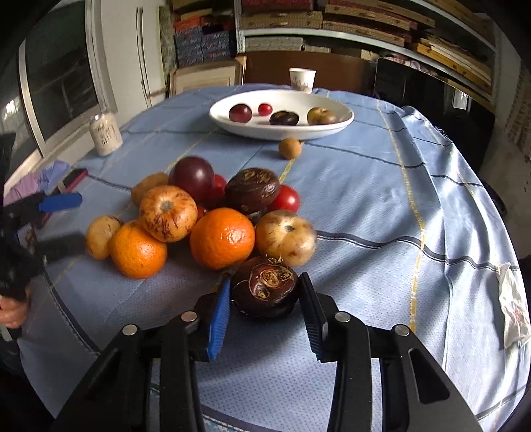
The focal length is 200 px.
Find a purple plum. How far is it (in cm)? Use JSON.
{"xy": [193, 175], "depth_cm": 14.6}
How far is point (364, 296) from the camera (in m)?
0.124
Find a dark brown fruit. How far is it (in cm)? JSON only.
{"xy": [265, 287], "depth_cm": 10.8}
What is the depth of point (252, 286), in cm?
10.7
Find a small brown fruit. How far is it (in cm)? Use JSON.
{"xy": [289, 148], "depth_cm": 23.5}
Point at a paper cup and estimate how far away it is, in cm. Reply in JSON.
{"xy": [301, 79], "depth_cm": 43.3}
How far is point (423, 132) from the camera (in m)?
0.352
